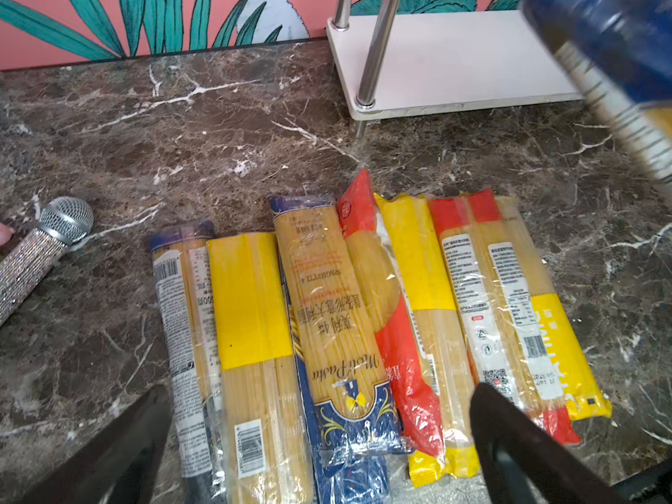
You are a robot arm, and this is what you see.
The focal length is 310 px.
sideways offset the pasta pack at <376, 269> vs gripper -> 7.1 cm to the right.
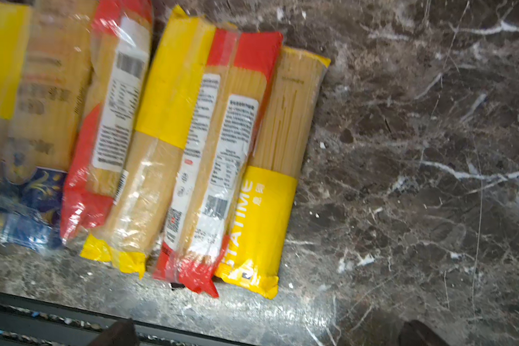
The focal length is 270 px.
sideways offset the pasta pack at <123, 21> vs gripper -> 15.5 cm to the left.
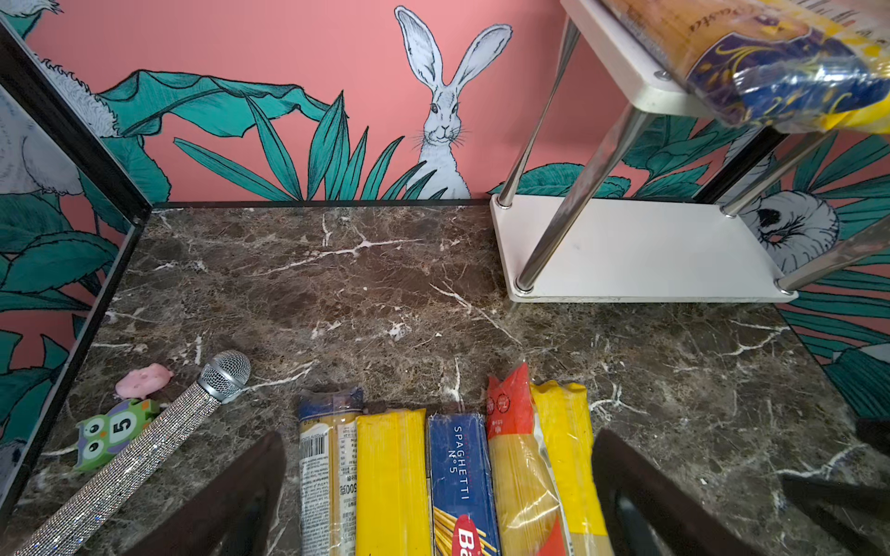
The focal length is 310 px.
sideways offset the Barilla box at <465, 522> vs gripper -> 3.3 cm to the right.
